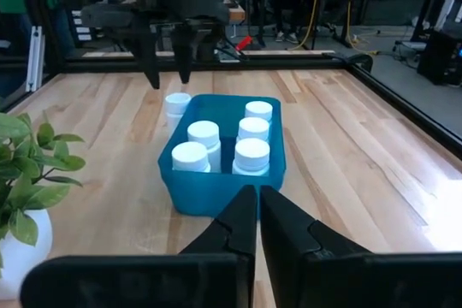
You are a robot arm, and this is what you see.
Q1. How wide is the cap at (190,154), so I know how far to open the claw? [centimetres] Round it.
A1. About 3 centimetres across.

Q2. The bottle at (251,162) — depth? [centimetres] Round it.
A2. Around 27 centimetres.

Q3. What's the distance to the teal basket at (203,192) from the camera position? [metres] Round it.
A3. Looks like 0.27 metres.

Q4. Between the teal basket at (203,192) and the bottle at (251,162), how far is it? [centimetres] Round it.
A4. Roughly 6 centimetres in a straight line.

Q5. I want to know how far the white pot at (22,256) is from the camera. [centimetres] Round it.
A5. 22 centimetres.

